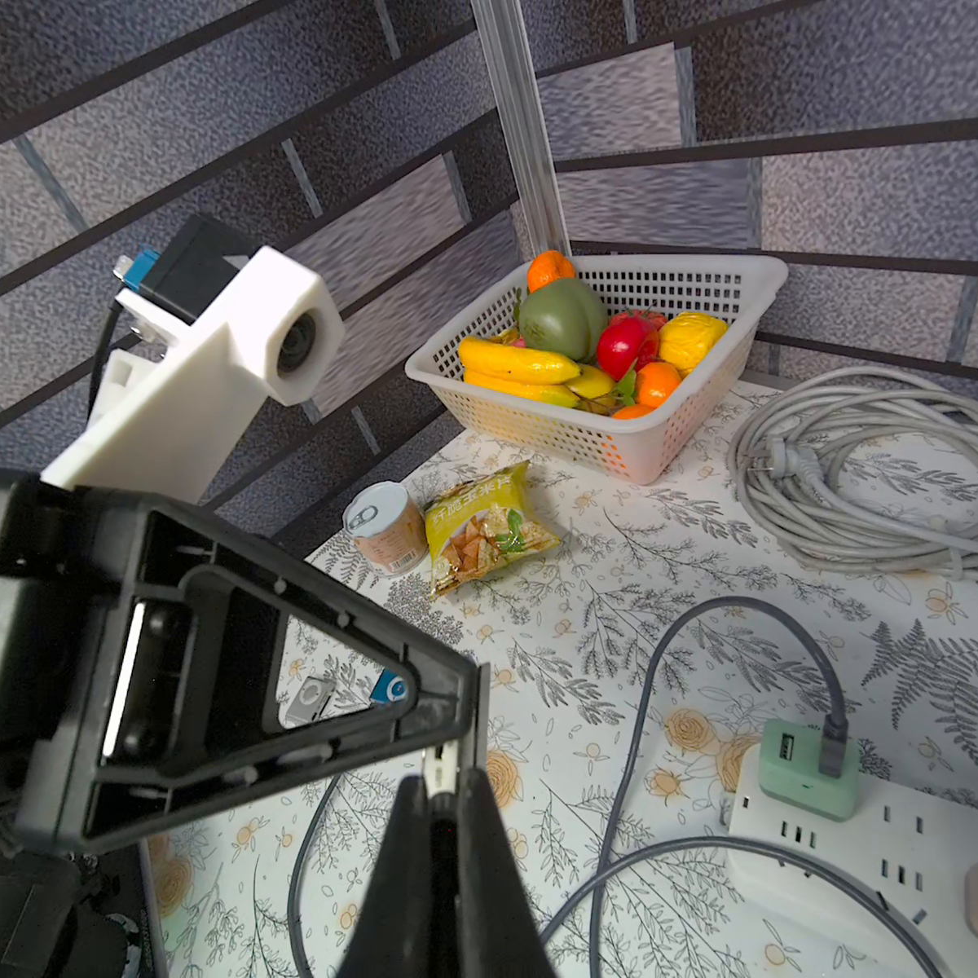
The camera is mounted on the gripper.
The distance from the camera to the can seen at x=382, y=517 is 55.6 cm.
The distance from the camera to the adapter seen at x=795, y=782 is 27.6 cm.
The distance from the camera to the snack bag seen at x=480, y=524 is 52.2 cm.
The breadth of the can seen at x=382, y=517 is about 7.4 cm.
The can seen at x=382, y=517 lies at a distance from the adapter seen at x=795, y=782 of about 38.2 cm.
